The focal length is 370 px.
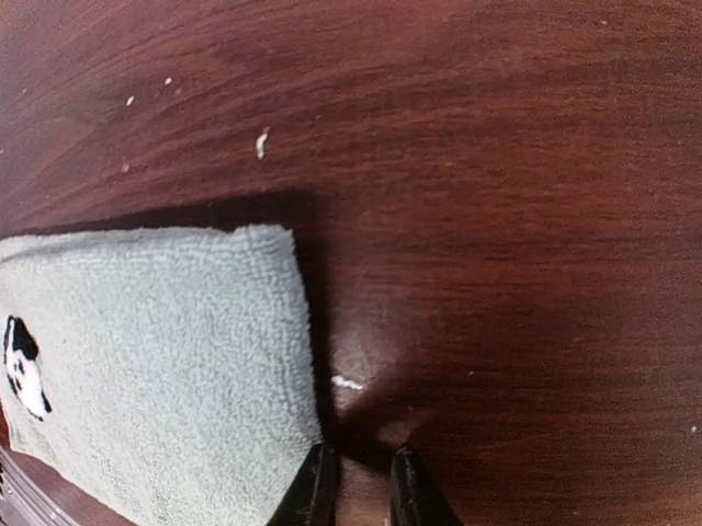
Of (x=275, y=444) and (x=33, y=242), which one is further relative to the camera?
(x=33, y=242)

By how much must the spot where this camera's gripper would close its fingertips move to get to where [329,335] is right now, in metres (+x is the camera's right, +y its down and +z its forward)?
(-0.009, -0.035, 0.004)

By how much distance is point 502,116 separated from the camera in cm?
7.7

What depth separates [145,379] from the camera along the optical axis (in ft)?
0.349

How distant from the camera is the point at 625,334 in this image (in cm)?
7.2

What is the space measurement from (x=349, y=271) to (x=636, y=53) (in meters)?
0.093

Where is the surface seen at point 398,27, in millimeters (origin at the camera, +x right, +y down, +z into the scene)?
(11, -59, 81)

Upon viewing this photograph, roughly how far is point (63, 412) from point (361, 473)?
0.152 meters

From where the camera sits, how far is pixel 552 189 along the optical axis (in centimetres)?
7.5

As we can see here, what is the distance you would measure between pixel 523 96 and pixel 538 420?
0.079m

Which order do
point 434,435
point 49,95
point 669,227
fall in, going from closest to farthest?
point 669,227 → point 434,435 → point 49,95

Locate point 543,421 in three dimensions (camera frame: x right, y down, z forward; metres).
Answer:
(0.047, 0.041, 0.080)

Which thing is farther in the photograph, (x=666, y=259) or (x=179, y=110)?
(x=179, y=110)

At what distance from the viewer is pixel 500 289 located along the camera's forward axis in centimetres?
8.1

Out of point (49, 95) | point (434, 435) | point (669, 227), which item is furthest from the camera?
point (49, 95)

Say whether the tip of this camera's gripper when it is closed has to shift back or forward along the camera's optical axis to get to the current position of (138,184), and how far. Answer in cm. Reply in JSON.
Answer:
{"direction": "forward", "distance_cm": 2.2}

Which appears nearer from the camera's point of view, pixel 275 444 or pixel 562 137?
pixel 562 137

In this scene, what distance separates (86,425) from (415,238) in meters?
0.165

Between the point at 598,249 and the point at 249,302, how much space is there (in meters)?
0.083

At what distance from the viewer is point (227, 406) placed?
0.314 ft

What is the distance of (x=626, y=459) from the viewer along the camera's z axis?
0.240 feet

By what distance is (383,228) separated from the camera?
0.291ft

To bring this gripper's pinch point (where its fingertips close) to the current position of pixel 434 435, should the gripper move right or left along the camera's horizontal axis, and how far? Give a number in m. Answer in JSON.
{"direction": "right", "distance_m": 0.019}

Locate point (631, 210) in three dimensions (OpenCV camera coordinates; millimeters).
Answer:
(63, -12, 69)

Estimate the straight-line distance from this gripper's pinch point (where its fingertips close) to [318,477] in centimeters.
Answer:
2.2

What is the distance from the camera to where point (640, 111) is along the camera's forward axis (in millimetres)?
65

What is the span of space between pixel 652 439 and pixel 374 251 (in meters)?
0.093
